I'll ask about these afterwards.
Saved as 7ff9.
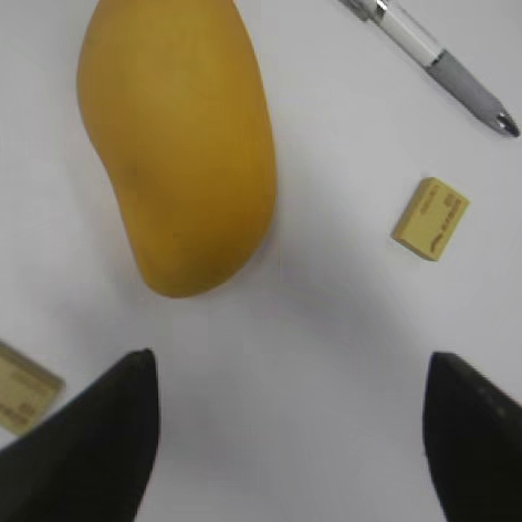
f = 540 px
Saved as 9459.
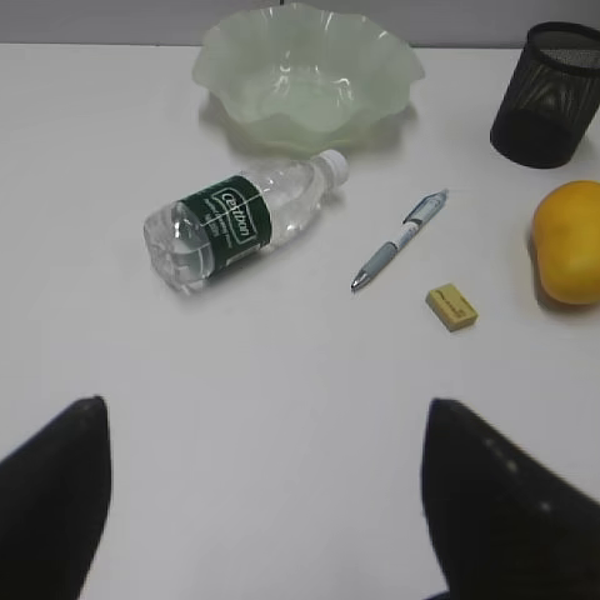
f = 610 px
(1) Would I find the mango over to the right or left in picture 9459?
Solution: right
